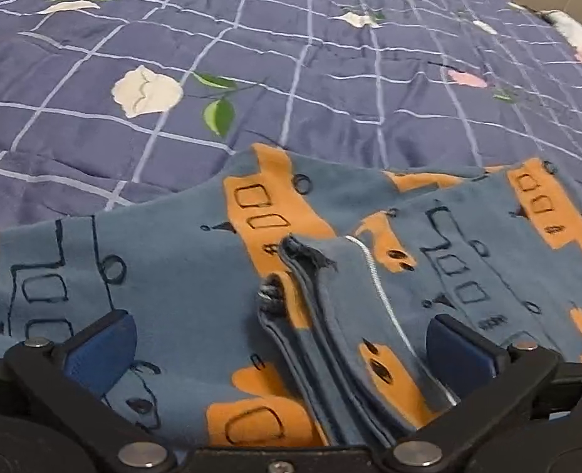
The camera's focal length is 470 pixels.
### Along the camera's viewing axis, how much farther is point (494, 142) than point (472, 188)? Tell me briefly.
About 6.3 cm further away.

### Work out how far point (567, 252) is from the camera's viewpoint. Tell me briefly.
Point (567, 252) sits about 22.5 cm away.

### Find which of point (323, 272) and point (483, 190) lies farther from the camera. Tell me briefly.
That would be point (483, 190).

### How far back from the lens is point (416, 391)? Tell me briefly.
About 13.9 cm from the camera.

